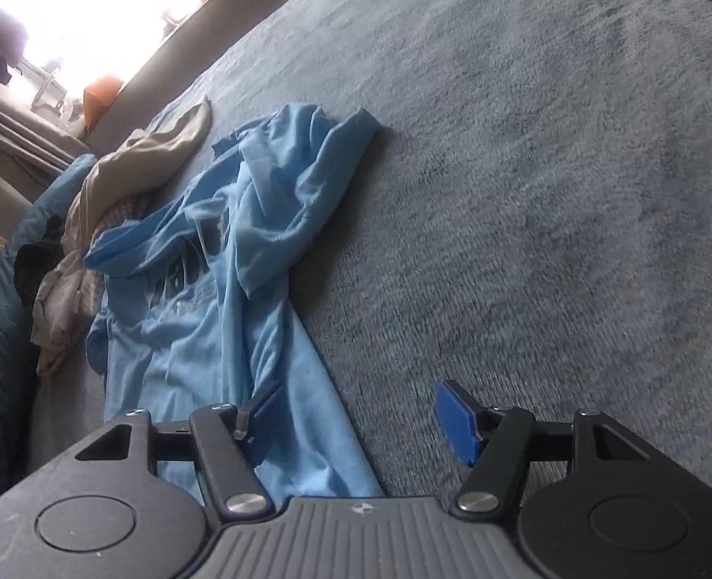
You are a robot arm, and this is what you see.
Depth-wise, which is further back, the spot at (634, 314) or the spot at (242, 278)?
the spot at (242, 278)

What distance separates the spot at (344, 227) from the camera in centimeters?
roughly 27.1 centimeters

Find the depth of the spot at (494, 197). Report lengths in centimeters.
roughly 21.1 centimeters

